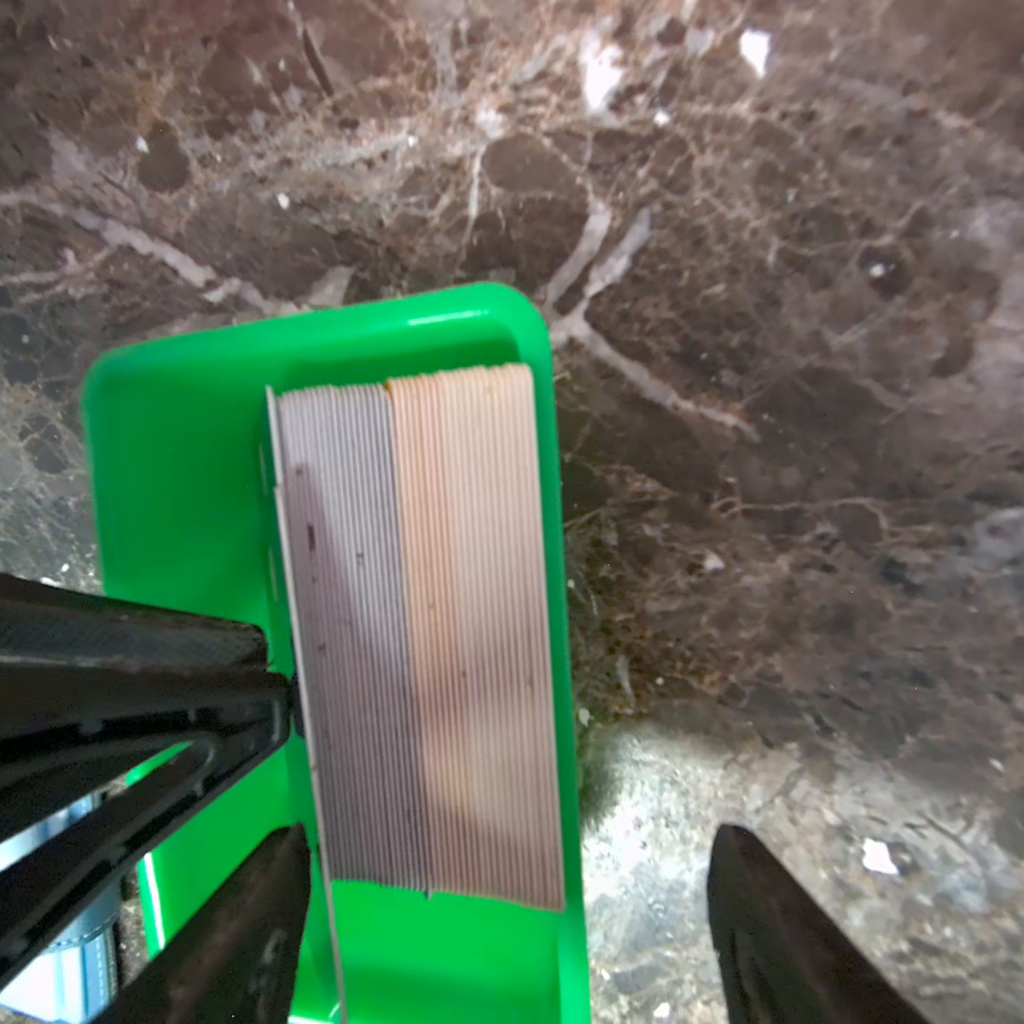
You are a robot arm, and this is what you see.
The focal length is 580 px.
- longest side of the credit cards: 3.3 inches
